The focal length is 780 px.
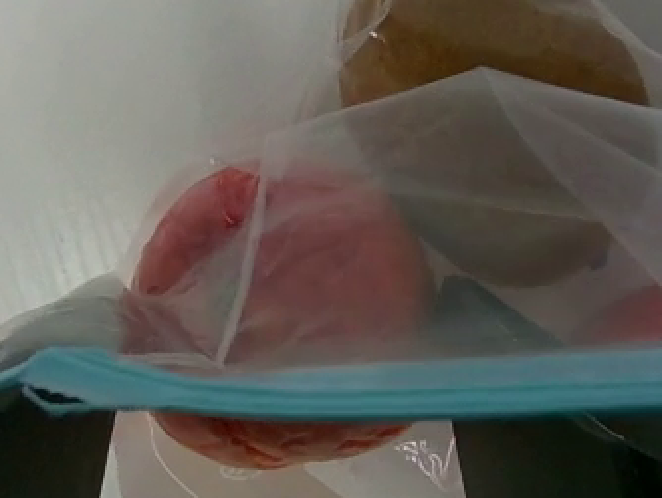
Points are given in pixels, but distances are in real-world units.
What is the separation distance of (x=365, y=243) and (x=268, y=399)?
0.033 meters

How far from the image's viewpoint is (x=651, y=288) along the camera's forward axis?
0.509 ft

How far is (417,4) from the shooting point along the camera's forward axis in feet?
0.465

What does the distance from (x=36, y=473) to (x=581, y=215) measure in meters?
0.104

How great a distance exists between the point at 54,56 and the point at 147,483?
4.49 inches

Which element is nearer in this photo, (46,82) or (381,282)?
(381,282)

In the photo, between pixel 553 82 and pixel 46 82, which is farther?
pixel 46 82

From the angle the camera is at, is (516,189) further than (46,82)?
No

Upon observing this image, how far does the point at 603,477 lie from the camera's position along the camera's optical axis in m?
0.077

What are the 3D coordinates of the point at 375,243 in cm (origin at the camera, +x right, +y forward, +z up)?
(0.7, 13.5, 0.1)

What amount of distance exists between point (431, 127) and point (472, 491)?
0.208 feet

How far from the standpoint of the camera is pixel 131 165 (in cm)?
19.4

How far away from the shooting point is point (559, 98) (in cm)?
14.1

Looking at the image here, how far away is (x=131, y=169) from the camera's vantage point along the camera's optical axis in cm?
19.4

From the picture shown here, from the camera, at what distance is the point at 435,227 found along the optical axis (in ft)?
0.476

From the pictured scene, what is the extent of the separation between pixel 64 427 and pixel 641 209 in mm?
114

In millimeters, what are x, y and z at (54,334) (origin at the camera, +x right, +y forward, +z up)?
(-41, 112, -12)

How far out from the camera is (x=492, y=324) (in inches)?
4.79

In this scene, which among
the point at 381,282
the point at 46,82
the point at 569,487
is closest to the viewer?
the point at 569,487

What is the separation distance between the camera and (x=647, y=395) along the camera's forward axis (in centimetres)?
9.2

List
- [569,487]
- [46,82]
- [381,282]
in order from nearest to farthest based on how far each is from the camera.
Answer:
[569,487]
[381,282]
[46,82]

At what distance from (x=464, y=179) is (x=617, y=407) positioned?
0.208 feet

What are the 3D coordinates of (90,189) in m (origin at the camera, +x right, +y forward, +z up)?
(-0.063, 0.196, 0.015)
